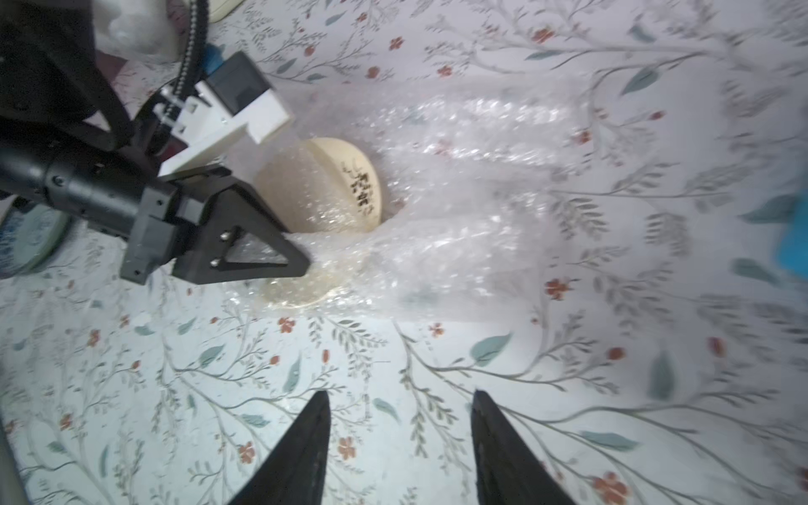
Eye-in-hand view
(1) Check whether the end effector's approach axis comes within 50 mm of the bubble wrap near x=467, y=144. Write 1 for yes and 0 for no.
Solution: 0
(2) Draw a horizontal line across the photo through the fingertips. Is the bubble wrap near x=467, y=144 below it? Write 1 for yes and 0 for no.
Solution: 0
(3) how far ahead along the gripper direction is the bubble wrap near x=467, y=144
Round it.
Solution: About 0.20 m
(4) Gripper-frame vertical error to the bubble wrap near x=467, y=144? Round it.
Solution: Up by 0.05 m
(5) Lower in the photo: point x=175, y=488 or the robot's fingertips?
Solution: Point x=175, y=488
